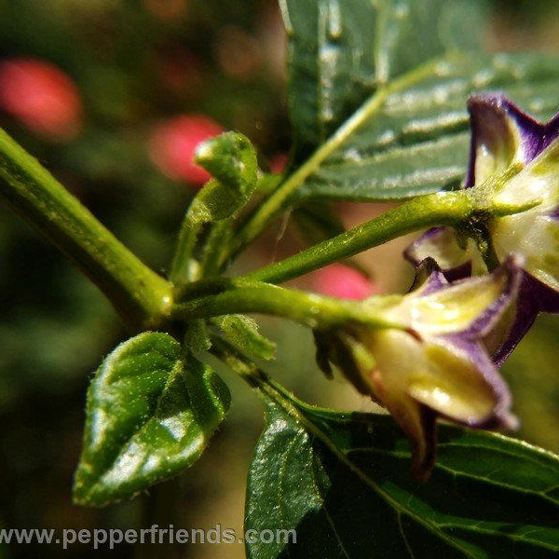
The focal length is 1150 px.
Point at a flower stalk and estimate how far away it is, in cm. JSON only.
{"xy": [271, 304], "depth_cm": 6.4}
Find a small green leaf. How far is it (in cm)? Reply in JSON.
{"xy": [145, 417], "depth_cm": 6.7}
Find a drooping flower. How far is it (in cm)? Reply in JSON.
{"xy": [539, 200], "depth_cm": 7.1}
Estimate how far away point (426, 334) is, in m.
0.064
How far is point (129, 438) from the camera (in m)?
0.066
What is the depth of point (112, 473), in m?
0.064
